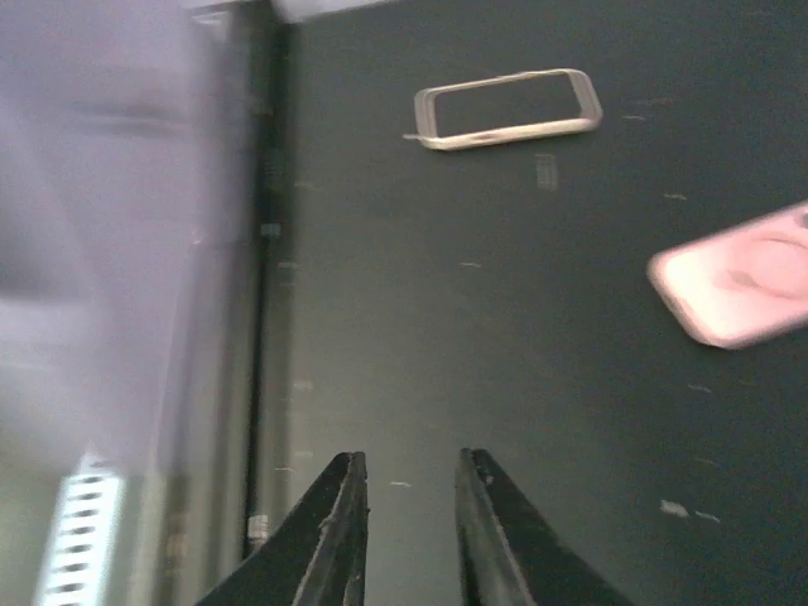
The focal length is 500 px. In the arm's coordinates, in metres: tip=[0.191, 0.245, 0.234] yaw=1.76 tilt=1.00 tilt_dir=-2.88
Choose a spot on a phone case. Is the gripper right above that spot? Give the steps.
Phone case: at (734, 284)
Spot straight below the gripper: (451, 559)
Error right in the image ≈ 0.203 m
Error up in the image ≈ 0.169 m
Image right, in the arm's axes = (cos(yaw), sin(yaw)) = (cos(1.76), sin(1.76)) = (-0.188, 0.982)
Image up, in the arm's axes = (-sin(yaw), cos(yaw)) = (-0.982, -0.188)
Move = error right * image right + error up * image up = 0.203 * (-0.188, 0.982) + 0.169 * (-0.982, -0.188) = (-0.204, 0.168) m
Goal = tip + move = (0.191, 0.245) + (-0.204, 0.168) = (-0.013, 0.413) m
Length of the move = sqrt((-0.204)^2 + 0.168^2) = 0.264 m
Lined up (within 0.02 m)? 0.264 >= 0.02, so no
